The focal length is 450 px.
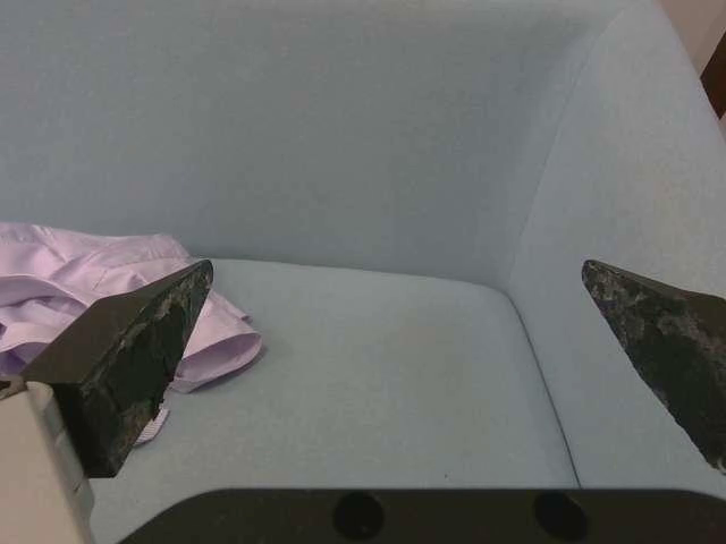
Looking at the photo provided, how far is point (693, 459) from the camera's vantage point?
0.27 m

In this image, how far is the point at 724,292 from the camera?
0.26 meters

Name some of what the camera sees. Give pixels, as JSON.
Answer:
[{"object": "shirt", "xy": [68, 272]}]

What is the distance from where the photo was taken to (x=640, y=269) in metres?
0.33
